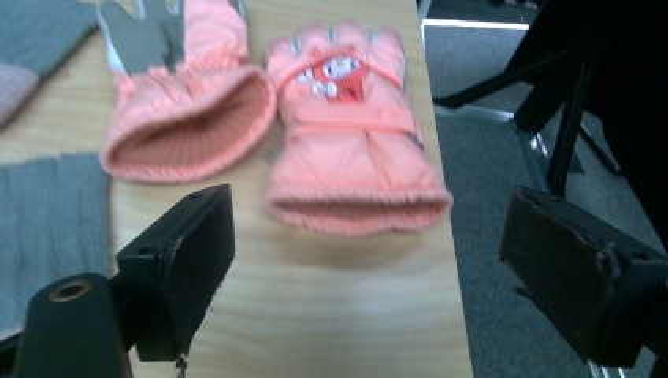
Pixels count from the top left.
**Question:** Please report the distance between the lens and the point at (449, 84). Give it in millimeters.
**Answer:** The camera is 1339 millimeters from the point at (449, 84).

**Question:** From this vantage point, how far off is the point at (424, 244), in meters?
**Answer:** The depth is 0.202 meters.

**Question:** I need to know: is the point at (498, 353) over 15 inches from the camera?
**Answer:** yep

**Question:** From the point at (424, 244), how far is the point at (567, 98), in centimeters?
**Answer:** It's about 107.9 centimeters.

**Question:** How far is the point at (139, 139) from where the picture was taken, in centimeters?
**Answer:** 18.1 centimeters or so.

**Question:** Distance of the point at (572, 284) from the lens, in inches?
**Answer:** Its depth is about 2.7 inches.

